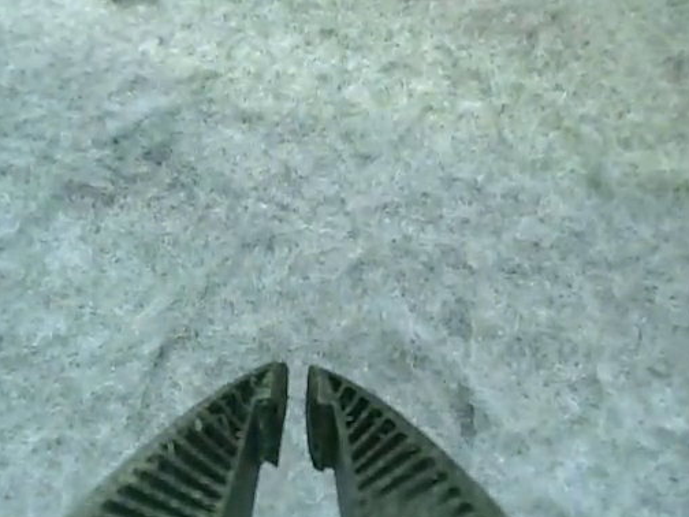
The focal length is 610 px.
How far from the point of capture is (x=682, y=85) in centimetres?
19.5

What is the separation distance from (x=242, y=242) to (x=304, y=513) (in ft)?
0.255

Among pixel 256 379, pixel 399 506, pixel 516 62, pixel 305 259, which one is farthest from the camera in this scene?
pixel 516 62

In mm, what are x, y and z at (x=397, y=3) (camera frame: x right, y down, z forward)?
(18, -88, 215)

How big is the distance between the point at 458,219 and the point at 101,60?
0.134m

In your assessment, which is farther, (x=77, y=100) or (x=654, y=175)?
(x=77, y=100)

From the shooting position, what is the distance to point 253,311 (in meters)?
0.176

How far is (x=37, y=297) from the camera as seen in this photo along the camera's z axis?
18.2cm

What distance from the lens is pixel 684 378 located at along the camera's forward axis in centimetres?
16.1

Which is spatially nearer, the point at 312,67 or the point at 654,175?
the point at 654,175

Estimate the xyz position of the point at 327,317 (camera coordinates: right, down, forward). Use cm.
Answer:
(-0.5, 1.7, 17.4)

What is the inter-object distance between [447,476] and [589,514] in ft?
0.251

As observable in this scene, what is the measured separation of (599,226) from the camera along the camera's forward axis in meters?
0.178

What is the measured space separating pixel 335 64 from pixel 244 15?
0.040m

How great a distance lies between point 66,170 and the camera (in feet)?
0.649

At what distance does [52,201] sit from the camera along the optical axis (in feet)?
0.636

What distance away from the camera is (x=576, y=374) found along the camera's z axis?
0.535ft

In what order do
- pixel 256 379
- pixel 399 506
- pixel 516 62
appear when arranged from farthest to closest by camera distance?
pixel 516 62 → pixel 256 379 → pixel 399 506

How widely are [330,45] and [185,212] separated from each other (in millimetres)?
76

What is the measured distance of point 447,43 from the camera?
0.207 m

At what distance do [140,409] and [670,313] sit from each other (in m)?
0.146

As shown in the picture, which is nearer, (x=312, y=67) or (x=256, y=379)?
(x=256, y=379)

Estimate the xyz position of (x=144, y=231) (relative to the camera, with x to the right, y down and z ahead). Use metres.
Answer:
(-0.061, -0.008, 0.188)
